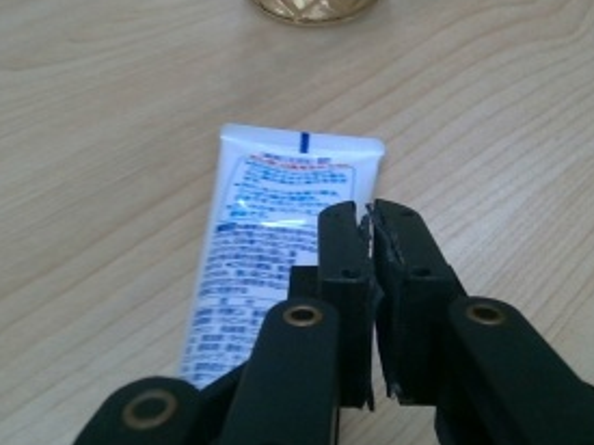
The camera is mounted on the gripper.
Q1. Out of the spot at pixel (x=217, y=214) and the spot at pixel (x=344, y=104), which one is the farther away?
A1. the spot at pixel (x=344, y=104)

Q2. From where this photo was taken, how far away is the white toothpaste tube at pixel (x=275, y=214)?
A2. 5.7 inches

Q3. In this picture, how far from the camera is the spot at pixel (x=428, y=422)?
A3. 5.4 inches

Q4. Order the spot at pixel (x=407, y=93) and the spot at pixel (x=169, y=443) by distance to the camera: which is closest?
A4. the spot at pixel (x=169, y=443)

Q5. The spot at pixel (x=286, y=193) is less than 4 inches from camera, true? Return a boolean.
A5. false

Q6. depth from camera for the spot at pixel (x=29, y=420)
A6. 5.7 inches

